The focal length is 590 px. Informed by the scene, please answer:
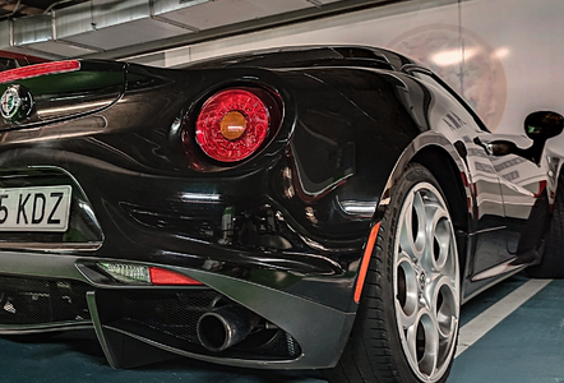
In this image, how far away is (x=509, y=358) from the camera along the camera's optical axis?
2.09 metres

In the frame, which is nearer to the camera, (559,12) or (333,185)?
(333,185)

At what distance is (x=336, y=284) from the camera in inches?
53.2

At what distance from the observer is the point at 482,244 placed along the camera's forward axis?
2197 millimetres

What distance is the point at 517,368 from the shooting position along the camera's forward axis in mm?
1969

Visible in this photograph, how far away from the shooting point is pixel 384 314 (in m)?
1.47

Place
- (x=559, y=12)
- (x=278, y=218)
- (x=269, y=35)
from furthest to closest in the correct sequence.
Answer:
(x=269, y=35) → (x=559, y=12) → (x=278, y=218)

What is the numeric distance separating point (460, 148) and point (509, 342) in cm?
80

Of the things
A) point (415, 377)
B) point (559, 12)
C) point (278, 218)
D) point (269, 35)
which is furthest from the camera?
point (269, 35)

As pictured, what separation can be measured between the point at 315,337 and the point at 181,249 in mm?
359

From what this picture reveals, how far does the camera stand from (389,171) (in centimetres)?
148

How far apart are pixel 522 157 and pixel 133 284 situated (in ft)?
7.78

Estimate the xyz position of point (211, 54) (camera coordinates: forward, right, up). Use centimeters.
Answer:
(846, -102, 197)

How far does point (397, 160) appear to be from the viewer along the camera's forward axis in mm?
1513

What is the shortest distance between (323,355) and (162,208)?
493 millimetres

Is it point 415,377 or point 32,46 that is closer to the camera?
point 415,377

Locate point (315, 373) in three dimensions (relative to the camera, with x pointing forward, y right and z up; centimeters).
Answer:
(190, 10, -57)

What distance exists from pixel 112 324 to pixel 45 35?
833 centimetres

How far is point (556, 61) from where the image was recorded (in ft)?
19.9

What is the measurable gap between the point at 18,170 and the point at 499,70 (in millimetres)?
5792

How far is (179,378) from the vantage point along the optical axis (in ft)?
6.09

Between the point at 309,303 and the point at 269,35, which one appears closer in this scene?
the point at 309,303

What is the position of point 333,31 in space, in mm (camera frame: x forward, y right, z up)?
(7394, 634, 1981)
